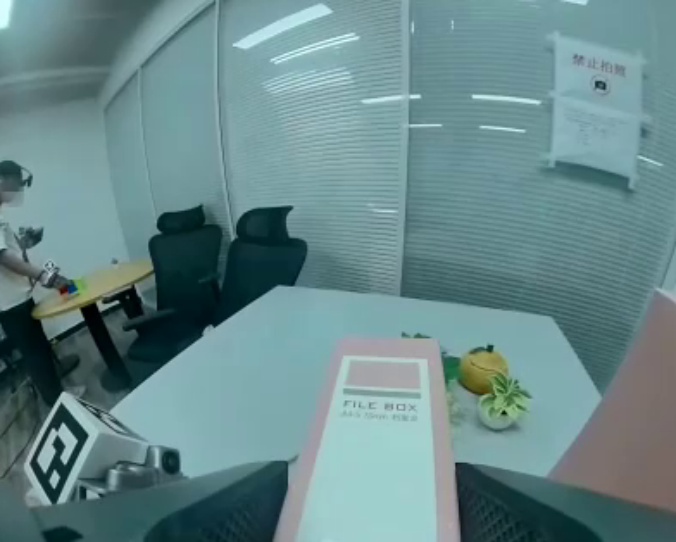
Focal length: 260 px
- Work out how far the labelled file box at pixel (373, 413) is from the camera's viewpoint. Measure in m.
- ~0.091 metres
- What's the depth to the desk stand black office chairs at pixel (233, 251)? Measure in m.
- ~1.340 metres
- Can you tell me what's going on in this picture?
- A gripper is at a pink and white file box by a white table in an office, while a person stands at a round wooden table in the background.
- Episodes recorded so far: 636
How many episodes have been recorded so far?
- So far, 636 episodes have been recorded.
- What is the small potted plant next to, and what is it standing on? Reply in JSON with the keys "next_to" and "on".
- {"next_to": "a round orange-yellow object", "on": "a white table"}
- How far is the spot at pixel (254, 289) from the desk stand black office chairs at pixel (233, 251)? Measure in m.
- ~0.277 metres
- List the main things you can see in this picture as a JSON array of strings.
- ["pink and white file box", "white table", "small potted plant", "round orange-yellow object", "black office chairs", "round wooden table", "person", "glass partition with blinds", "paper signs", "gripper jaws", "black and white marker cube"]
- Range to the spot at pixel (431, 233)? Measure in m.
- ~1.065 metres
